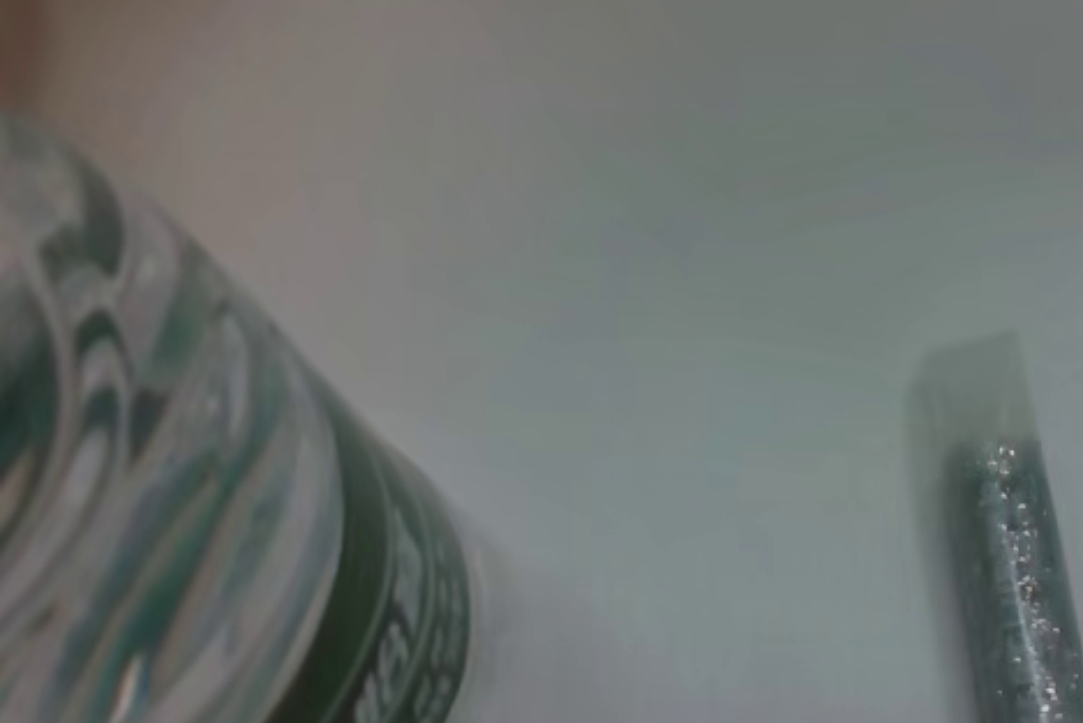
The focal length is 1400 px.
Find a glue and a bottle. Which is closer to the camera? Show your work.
Glue: at (1028, 668), depth ≈ 19.4 cm
Bottle: at (208, 599), depth ≈ 11.1 cm
Comparison: 11.1 < 19.4
Closer: bottle
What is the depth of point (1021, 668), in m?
0.194
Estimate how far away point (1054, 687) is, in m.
0.193
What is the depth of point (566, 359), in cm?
22.3
